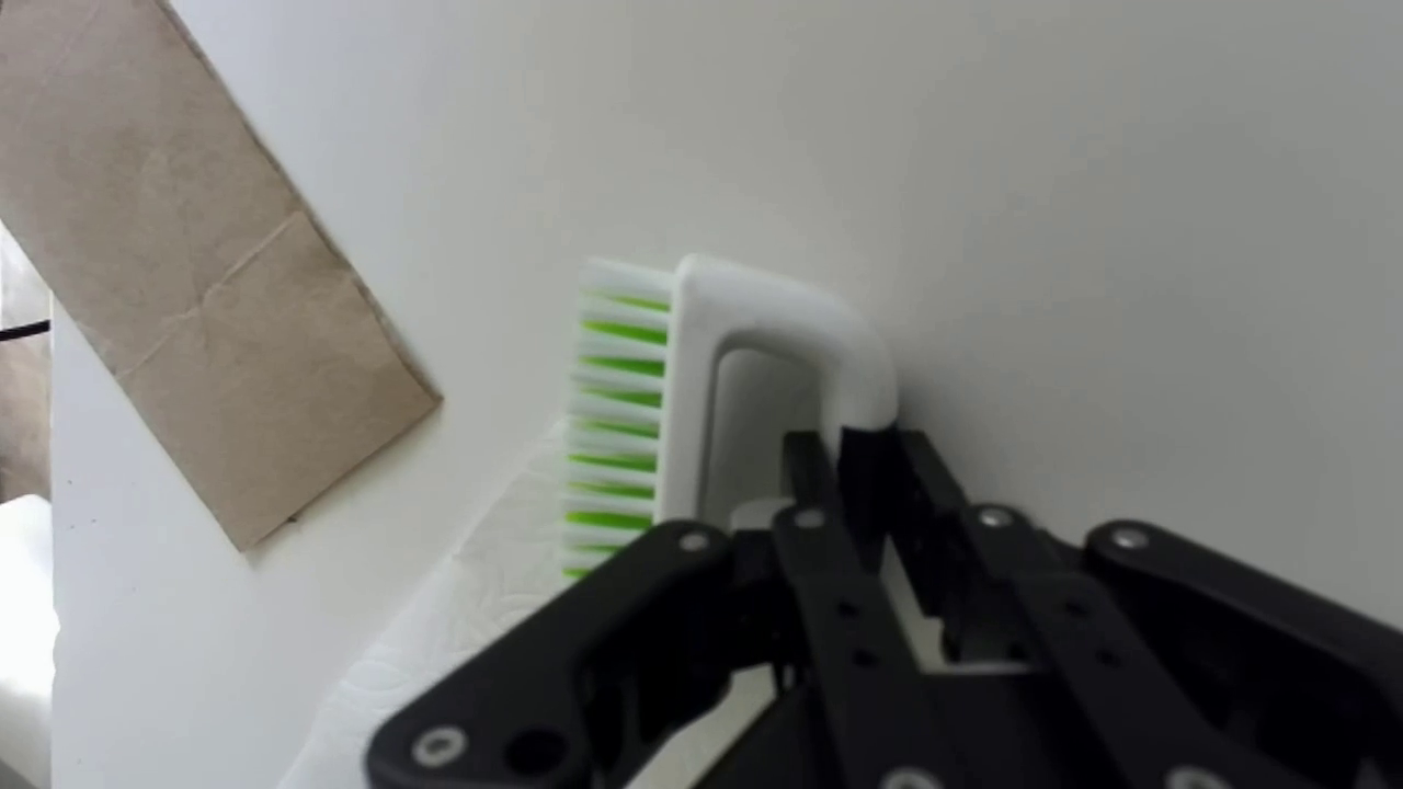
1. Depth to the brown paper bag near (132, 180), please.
The camera is 0.229 metres from the brown paper bag near (132, 180).
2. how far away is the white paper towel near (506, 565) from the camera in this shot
I'd estimate 0.220 metres.
